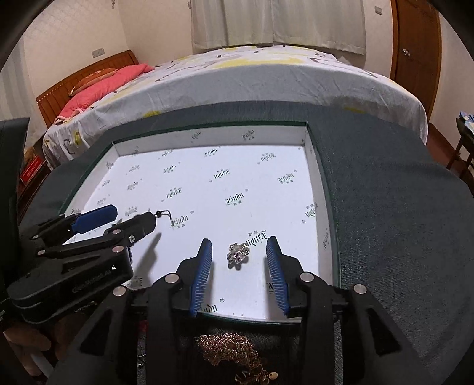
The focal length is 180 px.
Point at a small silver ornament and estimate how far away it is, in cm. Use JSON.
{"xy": [237, 253], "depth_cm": 14.3}
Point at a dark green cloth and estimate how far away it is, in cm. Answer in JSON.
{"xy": [385, 207], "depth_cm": 15.0}
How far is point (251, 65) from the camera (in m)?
0.36
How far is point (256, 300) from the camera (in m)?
0.12
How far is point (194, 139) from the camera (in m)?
0.24
